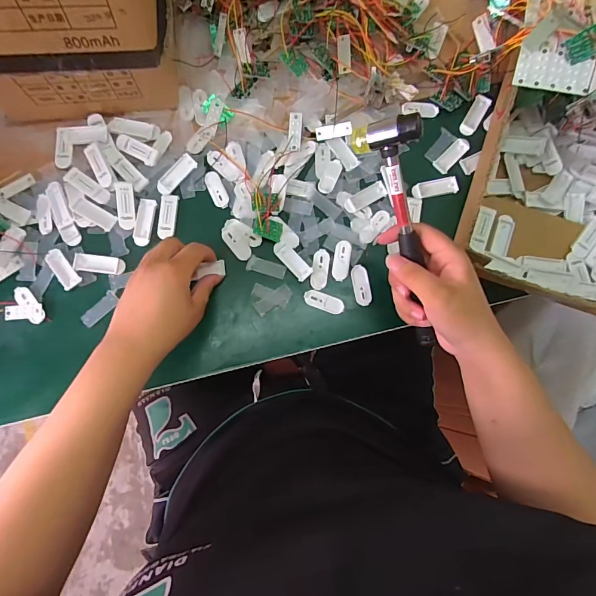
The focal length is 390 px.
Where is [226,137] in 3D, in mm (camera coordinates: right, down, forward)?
(-92, -204, 494)

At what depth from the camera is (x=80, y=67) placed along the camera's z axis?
0.41 metres

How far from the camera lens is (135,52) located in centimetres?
39.6

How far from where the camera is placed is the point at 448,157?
1.659 ft

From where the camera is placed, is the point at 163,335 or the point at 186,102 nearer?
the point at 163,335

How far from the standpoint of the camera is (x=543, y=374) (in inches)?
30.72

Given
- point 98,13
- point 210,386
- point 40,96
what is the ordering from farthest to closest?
point 210,386, point 40,96, point 98,13

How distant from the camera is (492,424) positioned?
0.40 metres

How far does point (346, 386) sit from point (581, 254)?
0.37 meters

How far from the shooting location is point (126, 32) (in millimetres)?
376

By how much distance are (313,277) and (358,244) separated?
0.229 feet

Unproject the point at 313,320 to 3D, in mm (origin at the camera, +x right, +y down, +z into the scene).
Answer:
(19, 27, 473)

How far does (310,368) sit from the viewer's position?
58.7 cm

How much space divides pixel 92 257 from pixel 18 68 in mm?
204

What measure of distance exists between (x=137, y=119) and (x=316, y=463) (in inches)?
18.43

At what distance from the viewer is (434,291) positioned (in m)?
0.35

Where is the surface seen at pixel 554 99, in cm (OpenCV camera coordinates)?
(31.3, -24.2, 47.3)

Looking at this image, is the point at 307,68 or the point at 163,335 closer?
the point at 163,335

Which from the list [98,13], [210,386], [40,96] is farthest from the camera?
[210,386]

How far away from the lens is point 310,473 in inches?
16.08

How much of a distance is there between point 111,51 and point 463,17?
0.45 m

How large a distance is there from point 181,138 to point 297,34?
0.638ft
